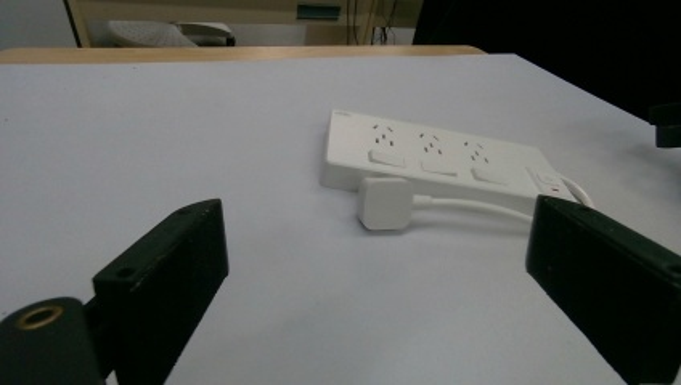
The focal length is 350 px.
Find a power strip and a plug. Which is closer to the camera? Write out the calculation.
Power strip: pixel (456, 164), depth ≈ 29.7 cm
Plug: pixel (386, 193), depth ≈ 24.0 cm
Depths: 24.0 < 29.7
Closer to the camera: plug
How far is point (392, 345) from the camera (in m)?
0.189
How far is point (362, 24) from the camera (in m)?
1.716
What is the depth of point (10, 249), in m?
0.189
